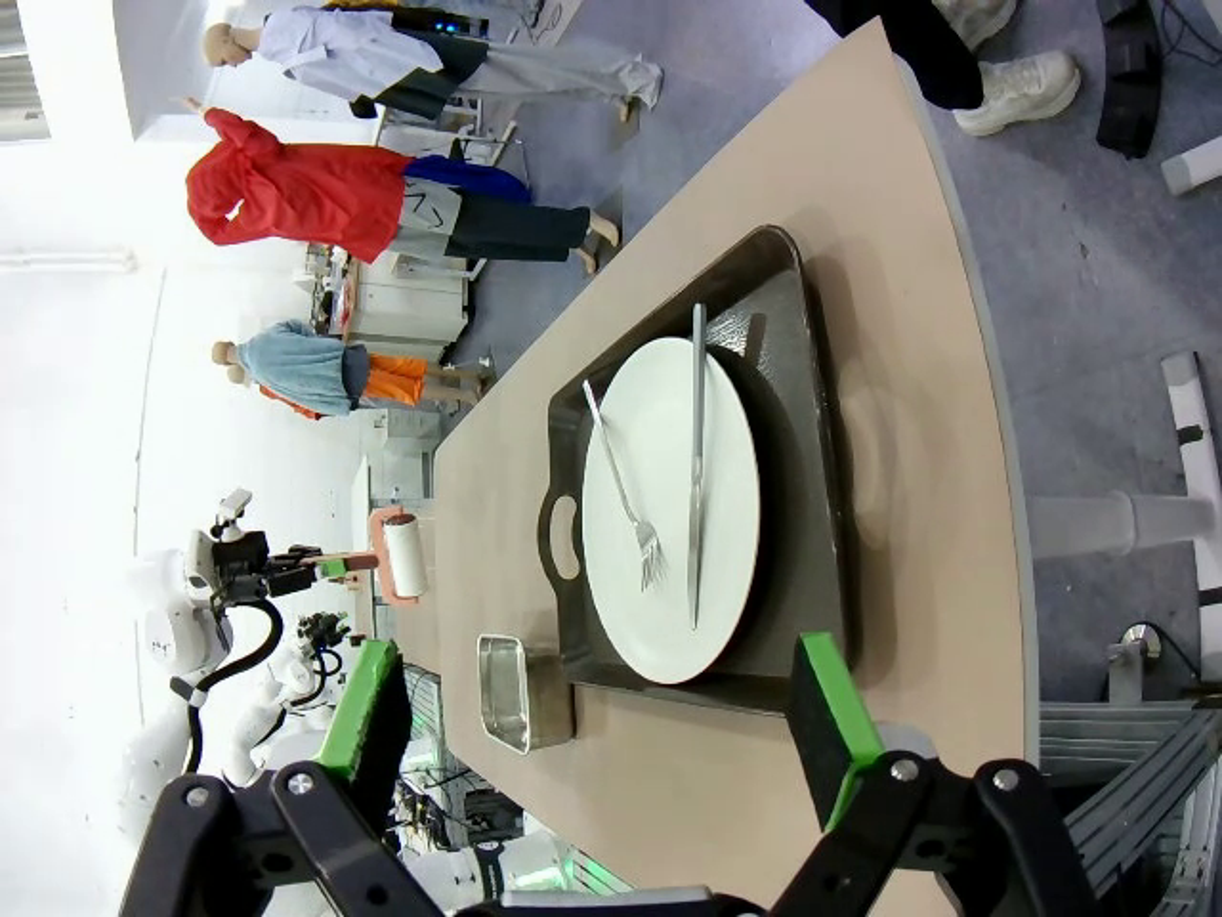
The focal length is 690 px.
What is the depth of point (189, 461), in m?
4.284
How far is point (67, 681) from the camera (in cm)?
347.9
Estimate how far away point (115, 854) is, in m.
3.323
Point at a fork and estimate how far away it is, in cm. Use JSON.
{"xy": [646, 539], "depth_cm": 54.7}
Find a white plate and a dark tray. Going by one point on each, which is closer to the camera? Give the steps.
White plate: at (646, 405), depth ≈ 55.1 cm
Dark tray: at (766, 319), depth ≈ 44.1 cm
Compare the depths: 44.1 < 55.1
Answer: dark tray
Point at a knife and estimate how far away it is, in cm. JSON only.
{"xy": [697, 314], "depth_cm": 46.1}
